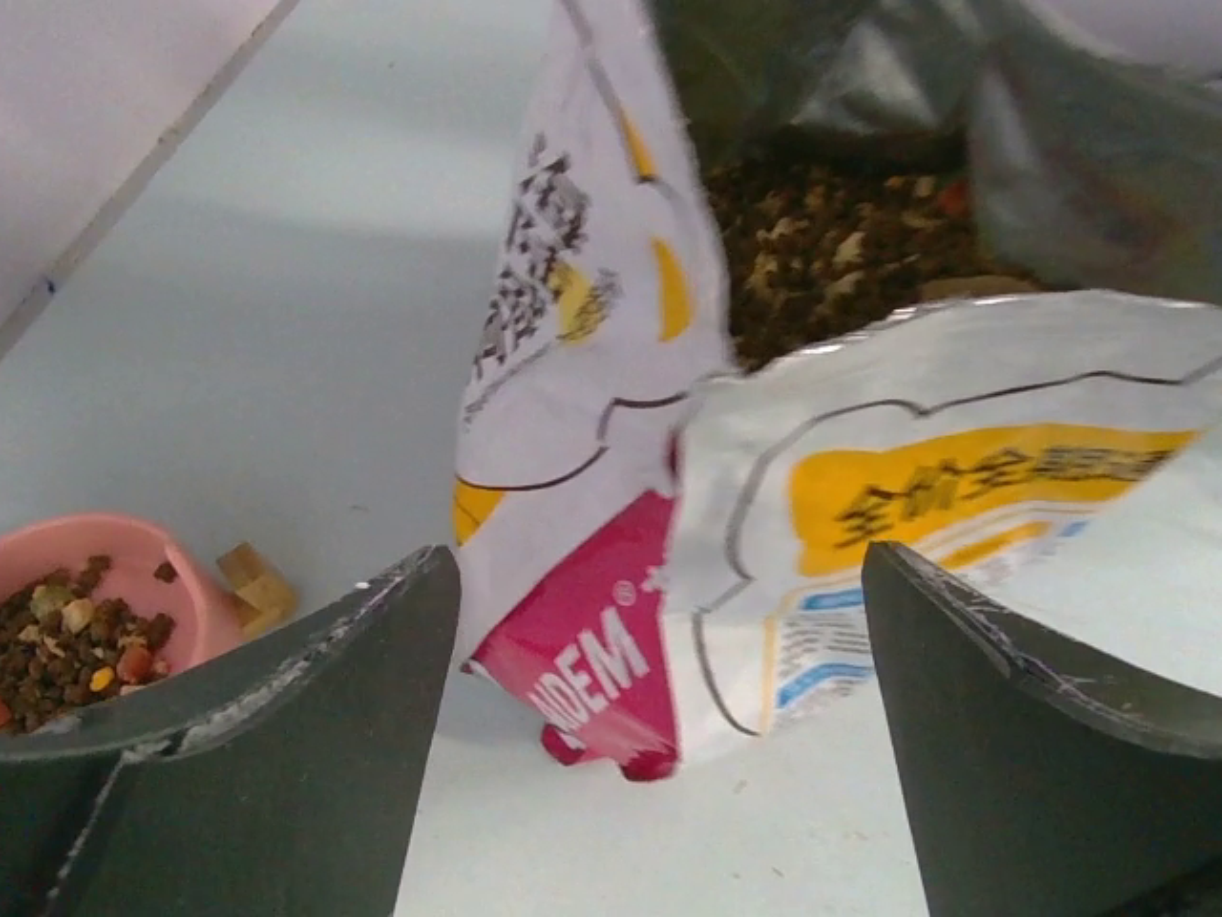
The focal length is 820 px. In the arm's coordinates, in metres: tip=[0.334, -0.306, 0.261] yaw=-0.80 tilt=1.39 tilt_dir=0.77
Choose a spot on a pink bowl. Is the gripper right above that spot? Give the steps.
Pink bowl: at (58, 543)
Where the gripper would land: (665, 784)
Gap right in the image ≈ -0.274 m
Gap up in the image ≈ 0.092 m
Image right, in the arm's axes = (cos(yaw), sin(yaw)) = (cos(-0.80), sin(-0.80)) = (0.697, -0.717)
Image up, in the arm's axes = (-sin(yaw), cos(yaw)) = (0.717, 0.697)
Move = gap right × image right + gap up × image up = -0.274 × (0.697, -0.717) + 0.092 × (0.717, 0.697) = (-0.125, 0.261) m
New position = tip + move = (0.334, -0.306) + (-0.125, 0.261) = (0.209, -0.045) m
Distance to move = √((-0.125)² + 0.261²) = 0.289 m
Lined up (within 0.02 m)? 0.289 ≥ 0.02, so no
